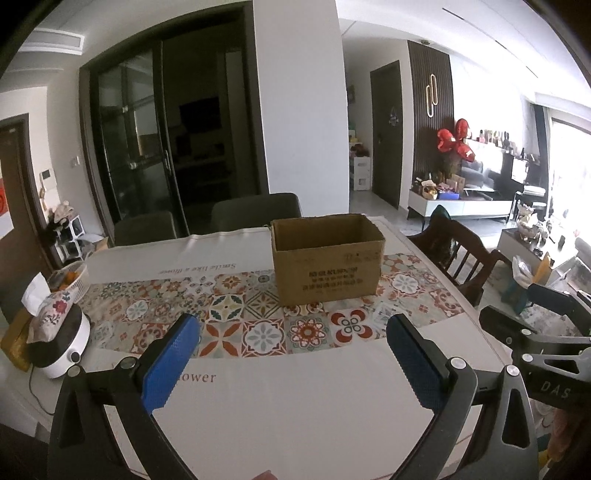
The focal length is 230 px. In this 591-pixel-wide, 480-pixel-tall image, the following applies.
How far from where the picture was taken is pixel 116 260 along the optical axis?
743 millimetres

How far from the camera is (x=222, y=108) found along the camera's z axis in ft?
4.614

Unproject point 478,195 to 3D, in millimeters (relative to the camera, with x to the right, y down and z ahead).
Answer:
(2529, -763, 2270)

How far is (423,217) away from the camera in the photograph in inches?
88.13

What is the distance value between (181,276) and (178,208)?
1239 millimetres

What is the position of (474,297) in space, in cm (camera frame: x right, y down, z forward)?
(56.1, 14.1, 52.5)

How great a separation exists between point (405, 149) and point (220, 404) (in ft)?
9.698

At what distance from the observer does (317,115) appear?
4.311 ft

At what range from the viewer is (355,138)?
3672mm

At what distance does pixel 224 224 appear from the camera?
2.884 feet

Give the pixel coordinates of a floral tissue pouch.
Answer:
(55, 325)

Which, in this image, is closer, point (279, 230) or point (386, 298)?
point (386, 298)

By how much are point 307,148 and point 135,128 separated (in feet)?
4.503

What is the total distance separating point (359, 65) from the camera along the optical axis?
2.725 meters

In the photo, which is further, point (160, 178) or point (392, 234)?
point (160, 178)

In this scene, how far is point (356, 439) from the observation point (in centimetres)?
23.6

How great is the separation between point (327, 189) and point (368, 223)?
1149 mm

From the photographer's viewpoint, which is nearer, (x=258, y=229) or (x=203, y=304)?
(x=203, y=304)
